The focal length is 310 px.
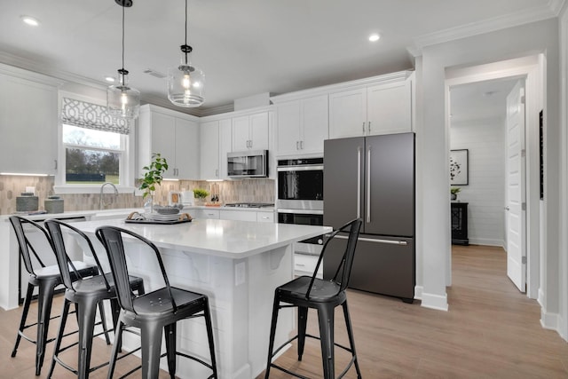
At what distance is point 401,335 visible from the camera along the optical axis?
2580mm

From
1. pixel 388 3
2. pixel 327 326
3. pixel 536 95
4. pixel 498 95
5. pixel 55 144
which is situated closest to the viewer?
pixel 327 326

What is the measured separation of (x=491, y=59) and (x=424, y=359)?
268cm

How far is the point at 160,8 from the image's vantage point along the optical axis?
265 centimetres

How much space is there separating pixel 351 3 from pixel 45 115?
359cm

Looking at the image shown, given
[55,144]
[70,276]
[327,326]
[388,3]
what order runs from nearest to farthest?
[327,326]
[70,276]
[388,3]
[55,144]

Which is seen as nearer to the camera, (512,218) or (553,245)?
(553,245)

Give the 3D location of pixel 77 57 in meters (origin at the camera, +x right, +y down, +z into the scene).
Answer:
(-2.39, -1.53, 3.65)

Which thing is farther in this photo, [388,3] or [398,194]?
[398,194]

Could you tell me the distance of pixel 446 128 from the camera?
3.40 metres

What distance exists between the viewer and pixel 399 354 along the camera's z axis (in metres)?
2.28

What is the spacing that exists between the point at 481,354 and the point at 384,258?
1.25m

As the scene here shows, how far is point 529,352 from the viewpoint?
2293 millimetres

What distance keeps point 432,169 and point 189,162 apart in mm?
3874

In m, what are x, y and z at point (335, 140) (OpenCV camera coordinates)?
(0.62, -0.58, 3.73)

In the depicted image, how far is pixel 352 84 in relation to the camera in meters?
3.84

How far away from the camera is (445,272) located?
3.11 m

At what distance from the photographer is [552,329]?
2643 millimetres

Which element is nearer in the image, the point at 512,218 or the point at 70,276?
the point at 70,276

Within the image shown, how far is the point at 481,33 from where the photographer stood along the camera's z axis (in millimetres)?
2930

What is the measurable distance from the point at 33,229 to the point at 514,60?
5.31 meters

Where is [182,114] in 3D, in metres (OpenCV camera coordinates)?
(-1.71, -1.27, 5.29)

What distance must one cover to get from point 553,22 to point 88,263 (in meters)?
4.39
